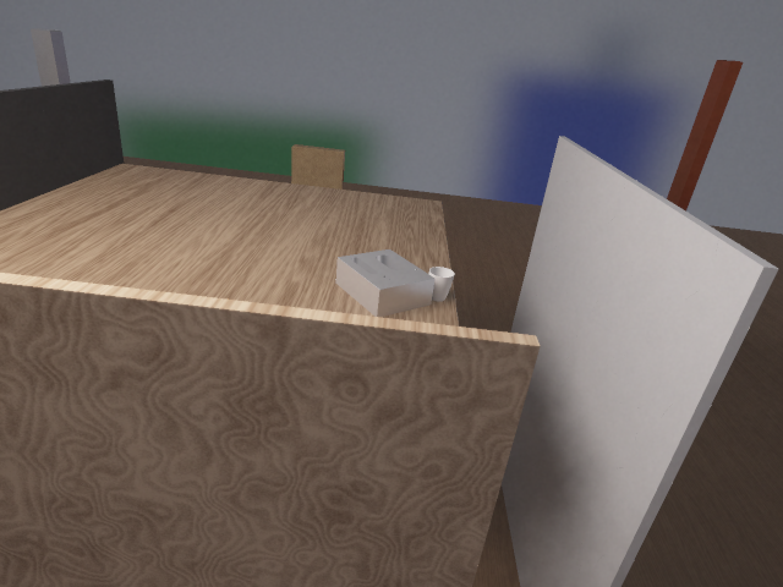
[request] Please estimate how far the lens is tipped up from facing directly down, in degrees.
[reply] 64
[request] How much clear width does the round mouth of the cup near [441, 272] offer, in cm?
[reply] 5
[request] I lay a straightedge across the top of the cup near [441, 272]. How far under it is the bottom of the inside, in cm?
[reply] 6
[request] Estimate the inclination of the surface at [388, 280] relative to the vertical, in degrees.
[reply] 89
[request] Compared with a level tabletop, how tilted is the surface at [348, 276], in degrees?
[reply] 90
